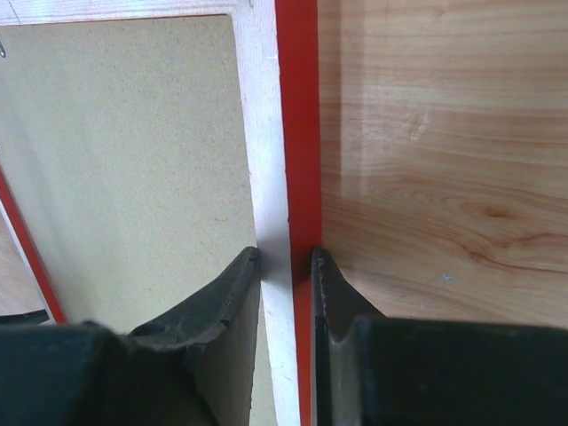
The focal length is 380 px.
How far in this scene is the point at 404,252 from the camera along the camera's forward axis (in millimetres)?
128

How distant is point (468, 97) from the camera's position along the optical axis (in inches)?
3.79

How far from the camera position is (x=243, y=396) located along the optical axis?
114mm

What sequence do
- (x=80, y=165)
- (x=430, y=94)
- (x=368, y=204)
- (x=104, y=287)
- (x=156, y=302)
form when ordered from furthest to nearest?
(x=104, y=287) → (x=156, y=302) → (x=80, y=165) → (x=368, y=204) → (x=430, y=94)

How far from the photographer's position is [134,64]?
0.540ft

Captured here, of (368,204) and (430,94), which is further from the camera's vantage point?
(368,204)

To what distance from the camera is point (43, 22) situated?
17.5 centimetres

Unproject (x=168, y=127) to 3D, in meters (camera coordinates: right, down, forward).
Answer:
(-0.051, -0.038, 0.169)

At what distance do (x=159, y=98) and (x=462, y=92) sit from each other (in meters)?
0.122

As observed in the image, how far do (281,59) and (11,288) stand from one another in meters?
0.656

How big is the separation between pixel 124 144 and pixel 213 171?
0.063 meters

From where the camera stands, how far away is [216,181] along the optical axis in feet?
0.542

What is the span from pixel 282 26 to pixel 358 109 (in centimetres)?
3.3

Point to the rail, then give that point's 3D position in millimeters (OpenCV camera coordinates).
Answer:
[279,106], at (-1, -32, 114)

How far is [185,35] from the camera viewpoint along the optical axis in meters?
0.140

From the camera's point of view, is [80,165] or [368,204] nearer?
[368,204]

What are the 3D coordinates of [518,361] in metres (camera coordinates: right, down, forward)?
(0.020, 0.013, 0.031)

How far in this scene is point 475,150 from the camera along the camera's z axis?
100mm
